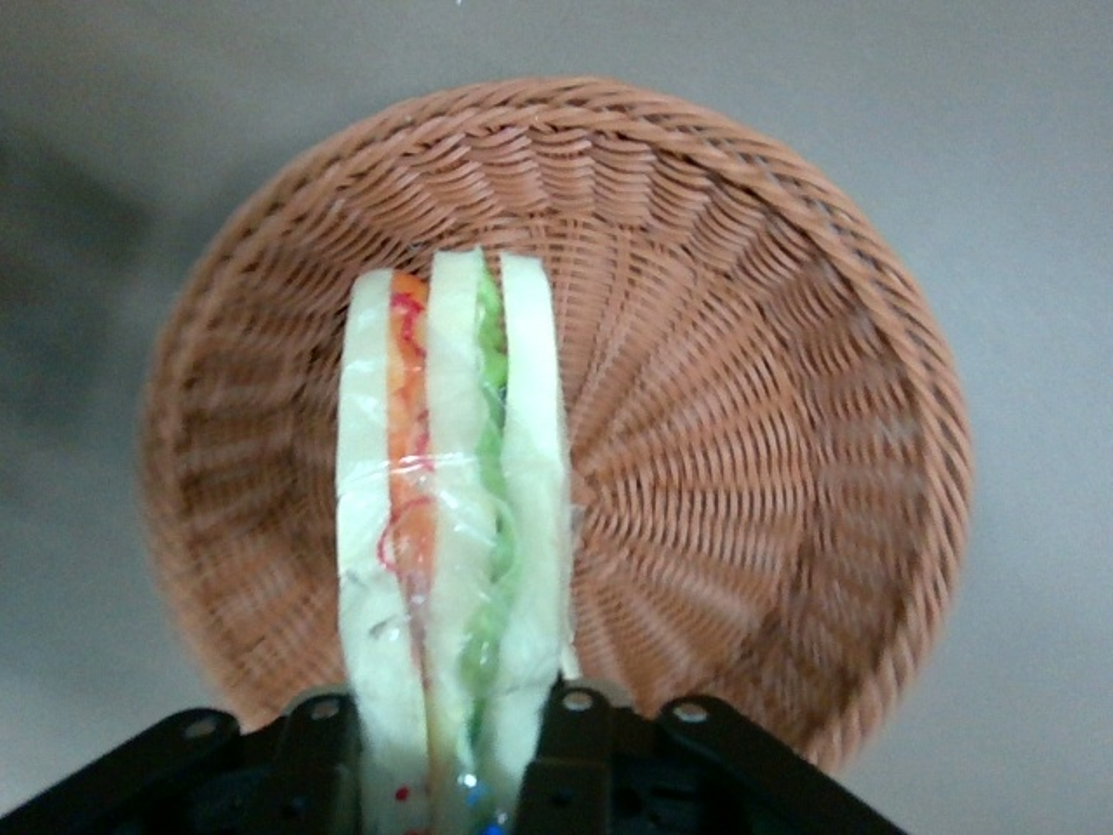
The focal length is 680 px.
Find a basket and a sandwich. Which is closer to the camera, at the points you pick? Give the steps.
Basket: pixel (762, 399), depth ≈ 26.3 cm
Sandwich: pixel (454, 508), depth ≈ 11.9 cm
Depths: 11.9 < 26.3
Answer: sandwich
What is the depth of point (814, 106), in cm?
25.4
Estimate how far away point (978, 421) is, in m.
0.28
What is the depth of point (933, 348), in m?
0.21
